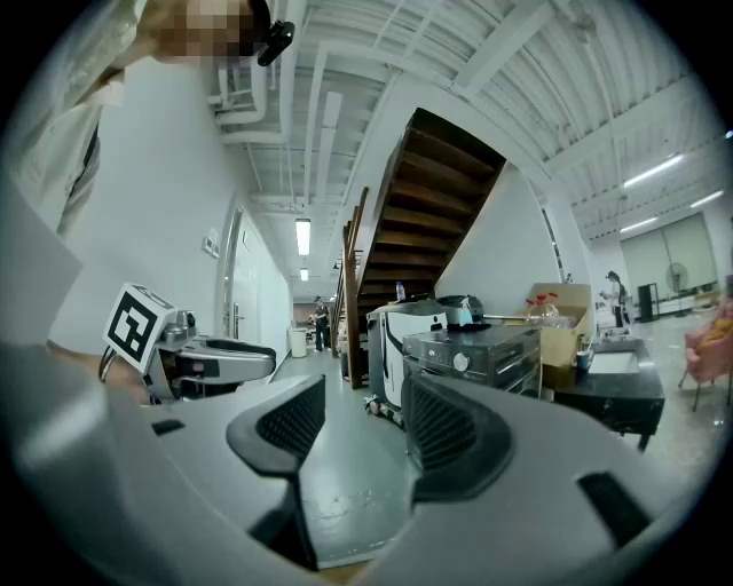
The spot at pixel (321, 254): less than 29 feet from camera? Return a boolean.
true
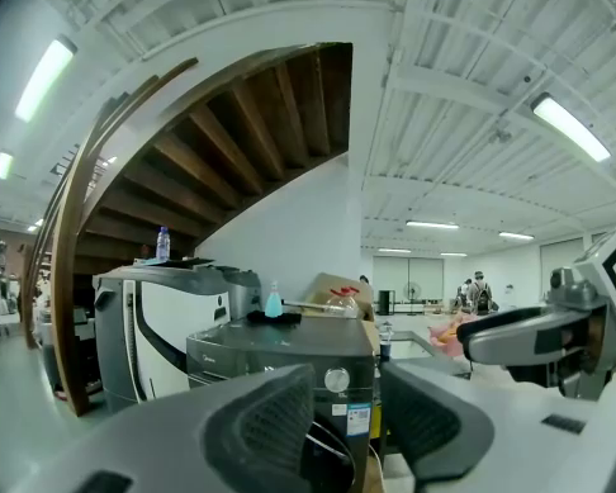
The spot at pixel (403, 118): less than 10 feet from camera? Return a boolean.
true
